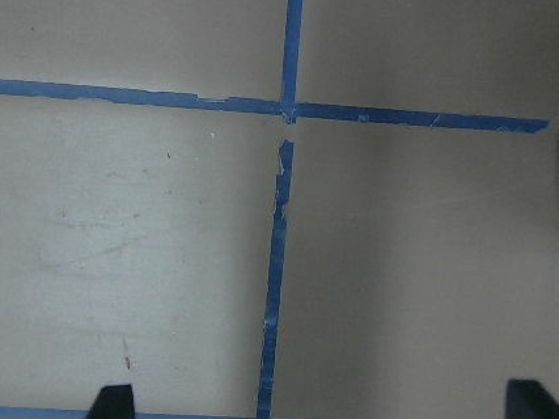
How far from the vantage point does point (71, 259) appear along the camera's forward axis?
1.405 feet

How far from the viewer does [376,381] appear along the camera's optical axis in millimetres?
464

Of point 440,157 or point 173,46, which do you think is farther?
point 440,157

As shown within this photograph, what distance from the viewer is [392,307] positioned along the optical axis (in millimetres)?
451

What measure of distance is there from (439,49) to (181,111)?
0.593ft

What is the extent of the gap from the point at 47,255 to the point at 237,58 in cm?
19.2

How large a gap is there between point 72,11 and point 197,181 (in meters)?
0.139

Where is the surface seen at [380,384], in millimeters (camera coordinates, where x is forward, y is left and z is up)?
(465, -76, -131)

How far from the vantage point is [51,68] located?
398mm

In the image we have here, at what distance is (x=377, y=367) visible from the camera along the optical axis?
0.462 m

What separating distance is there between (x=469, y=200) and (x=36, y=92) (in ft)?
1.015

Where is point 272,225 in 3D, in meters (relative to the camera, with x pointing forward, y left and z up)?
(0.432, 0.005, -0.012)

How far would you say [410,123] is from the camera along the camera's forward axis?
1.379 feet

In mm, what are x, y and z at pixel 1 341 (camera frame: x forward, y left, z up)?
(439, 200, -95)

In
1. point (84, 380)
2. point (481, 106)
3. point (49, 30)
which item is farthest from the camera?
point (84, 380)

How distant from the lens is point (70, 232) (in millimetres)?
424

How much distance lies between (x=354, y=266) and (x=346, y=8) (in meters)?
0.181

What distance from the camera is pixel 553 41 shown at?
41.5 cm

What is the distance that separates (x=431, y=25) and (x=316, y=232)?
163 millimetres

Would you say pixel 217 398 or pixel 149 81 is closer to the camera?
pixel 149 81

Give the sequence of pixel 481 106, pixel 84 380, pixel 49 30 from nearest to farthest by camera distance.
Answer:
pixel 49 30 < pixel 481 106 < pixel 84 380

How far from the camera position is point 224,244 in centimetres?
43.3
